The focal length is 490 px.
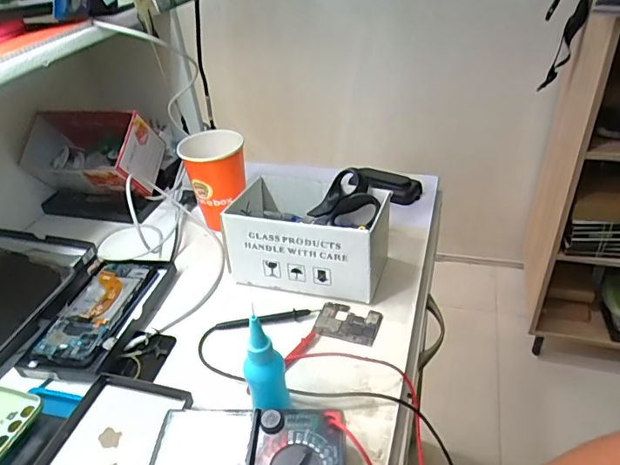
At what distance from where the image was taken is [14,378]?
0.507 meters

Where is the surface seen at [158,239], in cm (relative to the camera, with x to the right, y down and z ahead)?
(-21.7, 0.9, 69.9)

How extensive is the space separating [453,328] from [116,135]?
1.058m

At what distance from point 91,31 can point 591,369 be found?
140.4cm

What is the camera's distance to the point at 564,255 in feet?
3.708

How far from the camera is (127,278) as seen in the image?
0.608 m

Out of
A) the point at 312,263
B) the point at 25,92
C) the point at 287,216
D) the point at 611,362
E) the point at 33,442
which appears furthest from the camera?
the point at 611,362

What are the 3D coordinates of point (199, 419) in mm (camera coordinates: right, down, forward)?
(-90, 153, 399)

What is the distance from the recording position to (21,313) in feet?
1.878

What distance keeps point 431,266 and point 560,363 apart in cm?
91.3

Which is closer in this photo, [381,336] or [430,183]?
[381,336]

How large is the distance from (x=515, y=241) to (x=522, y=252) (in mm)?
47

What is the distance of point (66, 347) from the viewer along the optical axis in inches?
20.36

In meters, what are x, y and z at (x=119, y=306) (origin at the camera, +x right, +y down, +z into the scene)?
(-0.221, 0.085, 0.566)

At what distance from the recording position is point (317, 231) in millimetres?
518

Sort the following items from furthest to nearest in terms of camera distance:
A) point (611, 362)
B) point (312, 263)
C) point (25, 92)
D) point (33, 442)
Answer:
point (611, 362) → point (25, 92) → point (312, 263) → point (33, 442)

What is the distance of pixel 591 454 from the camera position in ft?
1.168

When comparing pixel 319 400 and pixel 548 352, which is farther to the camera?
pixel 548 352

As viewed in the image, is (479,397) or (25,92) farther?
(479,397)

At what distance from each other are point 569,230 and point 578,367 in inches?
18.37

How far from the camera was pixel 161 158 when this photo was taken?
787 millimetres

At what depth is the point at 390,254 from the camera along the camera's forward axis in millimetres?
628

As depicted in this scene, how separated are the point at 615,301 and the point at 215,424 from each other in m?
1.156
